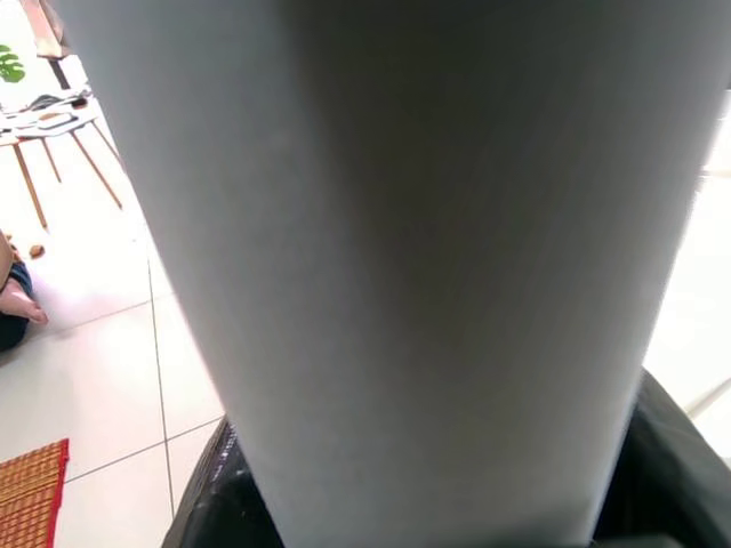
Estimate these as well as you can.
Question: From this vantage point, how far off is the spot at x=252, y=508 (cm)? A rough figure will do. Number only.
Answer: 6

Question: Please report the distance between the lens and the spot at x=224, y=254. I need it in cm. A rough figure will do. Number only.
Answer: 5

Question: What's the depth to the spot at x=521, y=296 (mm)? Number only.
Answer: 47

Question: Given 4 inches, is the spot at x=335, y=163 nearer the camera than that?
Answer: yes

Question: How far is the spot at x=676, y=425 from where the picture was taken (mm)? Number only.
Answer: 61

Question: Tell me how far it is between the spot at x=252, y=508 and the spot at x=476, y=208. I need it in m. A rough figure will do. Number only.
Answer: 0.05

